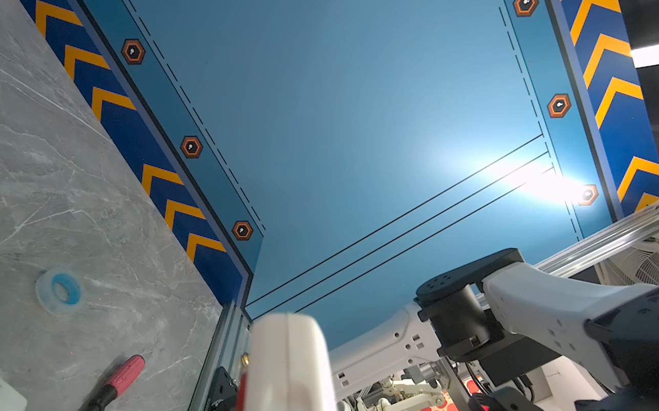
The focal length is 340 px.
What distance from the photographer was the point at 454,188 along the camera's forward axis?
78.4 centimetres

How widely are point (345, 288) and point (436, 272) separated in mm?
211

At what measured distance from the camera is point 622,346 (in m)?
0.214

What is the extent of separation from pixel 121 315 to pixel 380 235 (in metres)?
0.542

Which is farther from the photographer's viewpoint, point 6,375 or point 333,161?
point 333,161

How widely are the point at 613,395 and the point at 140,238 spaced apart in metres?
0.577

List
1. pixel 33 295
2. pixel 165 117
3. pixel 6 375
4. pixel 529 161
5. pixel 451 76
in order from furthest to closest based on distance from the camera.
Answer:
pixel 529 161
pixel 451 76
pixel 165 117
pixel 33 295
pixel 6 375

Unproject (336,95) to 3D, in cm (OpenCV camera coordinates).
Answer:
(0.9, -20.4, 71.4)

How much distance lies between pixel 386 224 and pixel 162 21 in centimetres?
59.3

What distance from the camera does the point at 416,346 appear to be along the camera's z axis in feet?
1.431

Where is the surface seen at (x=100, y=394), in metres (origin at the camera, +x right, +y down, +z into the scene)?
(-0.235, 0.182, 0.312)

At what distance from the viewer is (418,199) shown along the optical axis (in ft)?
2.558

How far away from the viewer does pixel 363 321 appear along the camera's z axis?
82.7cm

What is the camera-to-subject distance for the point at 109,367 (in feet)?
1.137

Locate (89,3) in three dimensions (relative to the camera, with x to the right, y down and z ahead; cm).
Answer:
(-45.4, -35.7, 62.0)

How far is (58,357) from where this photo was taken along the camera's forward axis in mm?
296

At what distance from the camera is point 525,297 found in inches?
13.03

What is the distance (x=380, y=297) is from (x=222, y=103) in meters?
0.535

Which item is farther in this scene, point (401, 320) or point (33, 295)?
point (401, 320)

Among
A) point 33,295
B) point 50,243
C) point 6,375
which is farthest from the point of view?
point 50,243

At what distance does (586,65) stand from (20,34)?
1.012 metres

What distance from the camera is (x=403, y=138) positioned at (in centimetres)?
74.8
